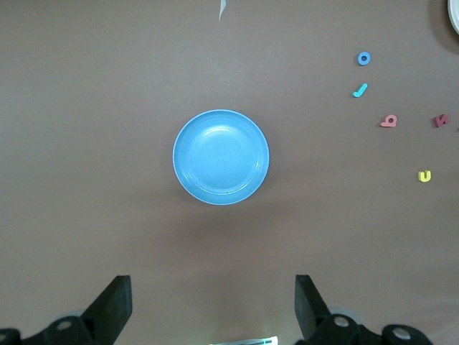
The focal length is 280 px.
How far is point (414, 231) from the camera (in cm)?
64.7
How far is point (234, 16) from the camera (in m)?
0.540
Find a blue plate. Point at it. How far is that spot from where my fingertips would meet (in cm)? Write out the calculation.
Where the fingertips would meet: pixel (214, 281), depth: about 16.4 cm
Blue plate: pixel (220, 156), depth: about 58.7 cm
Forward = object depth - fingertip depth = 58.7 - 16.4 = 42.3 cm
Right of the fingertips: about -1.3 cm
Down from the fingertips: about -10.3 cm
Total distance = sqrt(forward^2 + right^2 + down^2) = sqrt(42.3^2 + (-1.3)^2 + (-10.3)^2) = 43.6 cm
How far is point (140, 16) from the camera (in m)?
0.535
